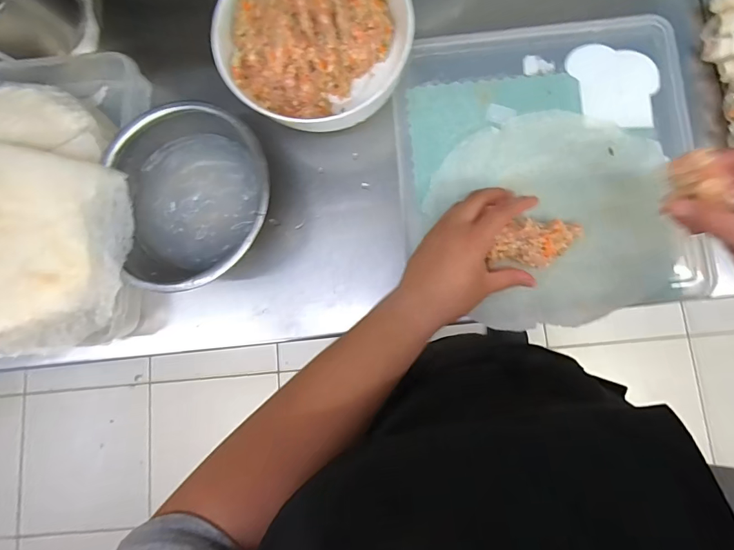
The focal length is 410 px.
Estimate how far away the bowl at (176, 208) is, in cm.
40.4
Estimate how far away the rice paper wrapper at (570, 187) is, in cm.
41.5
